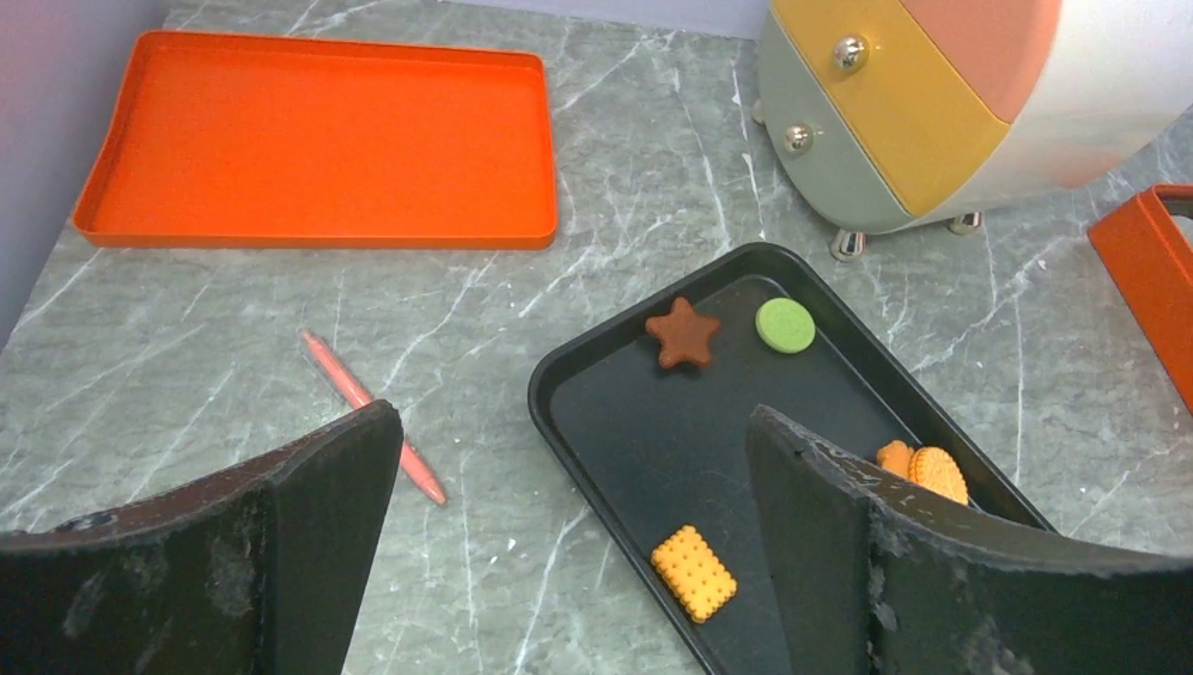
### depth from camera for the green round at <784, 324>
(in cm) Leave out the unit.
44.6

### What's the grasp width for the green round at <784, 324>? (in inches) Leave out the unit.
1.7

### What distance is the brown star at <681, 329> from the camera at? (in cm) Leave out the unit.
41.9

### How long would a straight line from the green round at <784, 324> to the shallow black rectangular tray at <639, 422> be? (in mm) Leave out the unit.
135

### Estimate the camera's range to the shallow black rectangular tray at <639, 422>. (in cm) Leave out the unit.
40.3

